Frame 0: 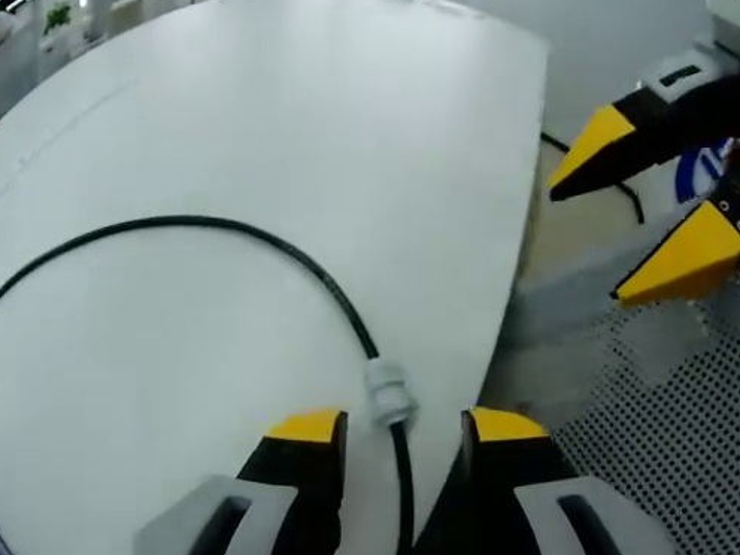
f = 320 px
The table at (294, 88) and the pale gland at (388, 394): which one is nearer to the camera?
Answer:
The pale gland
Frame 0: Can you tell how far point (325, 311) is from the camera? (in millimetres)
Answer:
175 mm
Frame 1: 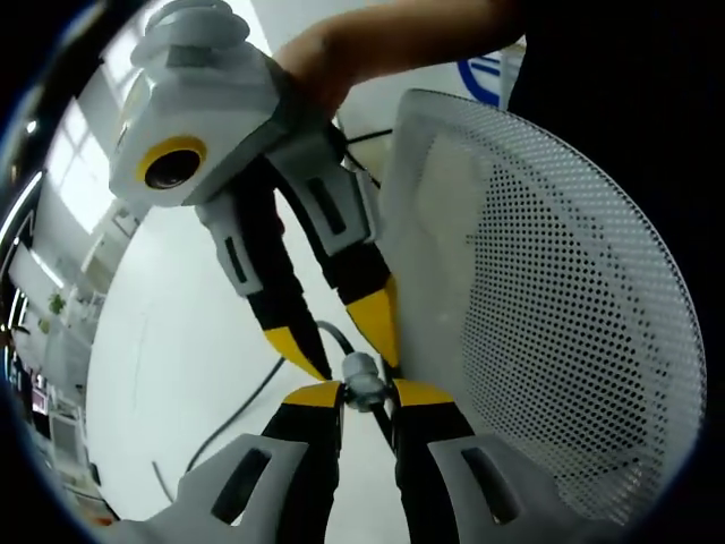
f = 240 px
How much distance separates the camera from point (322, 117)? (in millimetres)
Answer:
84 mm
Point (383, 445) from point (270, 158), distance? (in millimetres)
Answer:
266 mm
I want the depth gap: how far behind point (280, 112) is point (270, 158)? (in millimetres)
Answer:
21 mm
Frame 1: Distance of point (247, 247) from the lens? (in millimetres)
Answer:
109 mm
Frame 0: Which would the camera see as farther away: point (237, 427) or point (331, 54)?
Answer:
Point (331, 54)
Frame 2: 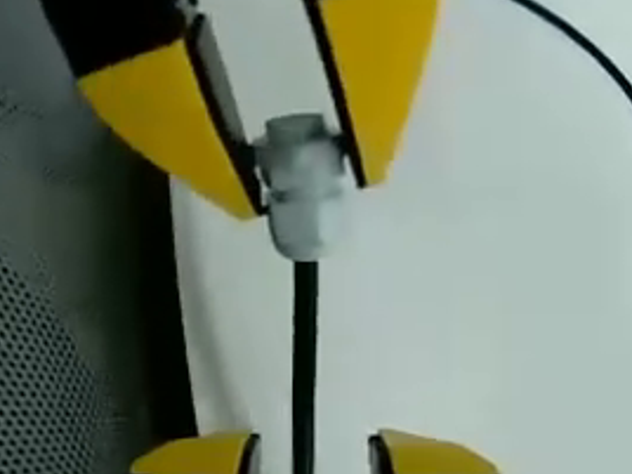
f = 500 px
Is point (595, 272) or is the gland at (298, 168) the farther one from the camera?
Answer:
Point (595, 272)
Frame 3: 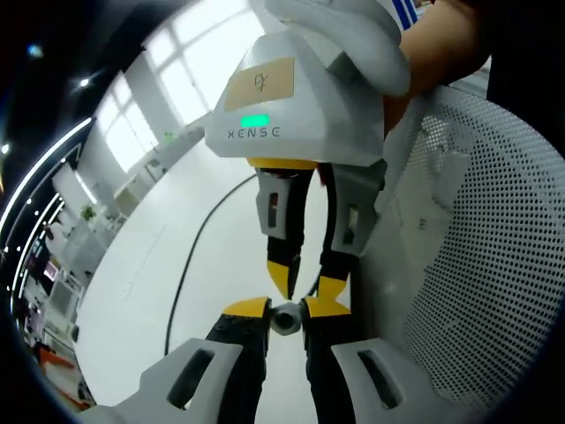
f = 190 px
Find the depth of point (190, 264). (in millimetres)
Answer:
365 mm
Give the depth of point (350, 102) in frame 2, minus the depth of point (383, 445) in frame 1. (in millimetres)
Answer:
-121 mm
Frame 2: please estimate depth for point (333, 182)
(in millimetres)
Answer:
103 mm
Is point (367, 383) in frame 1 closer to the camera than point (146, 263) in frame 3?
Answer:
Yes
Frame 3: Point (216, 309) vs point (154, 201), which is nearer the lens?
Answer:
Point (216, 309)
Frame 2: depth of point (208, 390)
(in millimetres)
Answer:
171 mm
